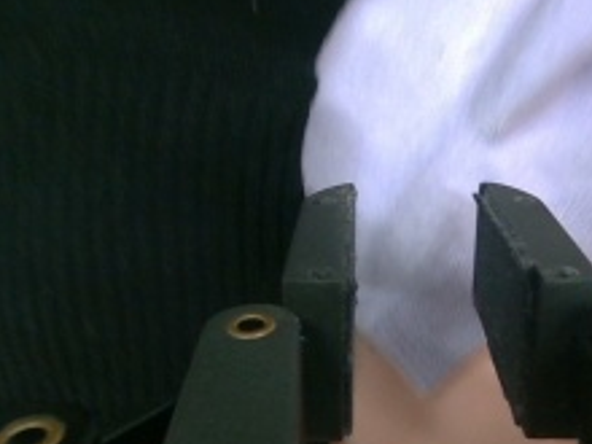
**Let me check the distance from the black ribbed cloth at (68, 152) to the lilac cloth at (528, 95). Answer in a sentence.**
The estimated distance from the lilac cloth at (528, 95) to the black ribbed cloth at (68, 152) is 98 millimetres.

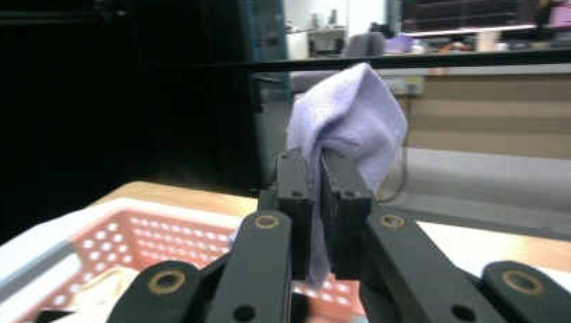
**Let me check the distance from the lilac cloth at (348, 121) to point (327, 141). Answer in a sentence.**
The estimated distance from point (327, 141) to the lilac cloth at (348, 121) is 12 millimetres.

